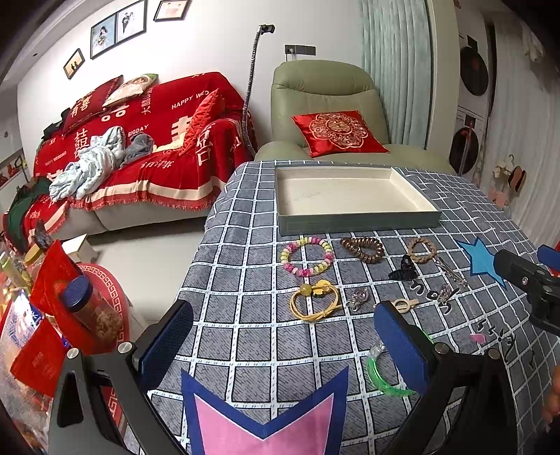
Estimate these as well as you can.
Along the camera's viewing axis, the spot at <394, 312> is 9.0 cm out.
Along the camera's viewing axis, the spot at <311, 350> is 18.3 cm out.
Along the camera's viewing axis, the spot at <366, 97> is 115.0 cm out.
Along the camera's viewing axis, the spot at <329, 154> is 93.8 cm out.
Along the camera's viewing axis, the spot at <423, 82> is 83.5 cm out.
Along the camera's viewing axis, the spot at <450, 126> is 99.8 cm out.
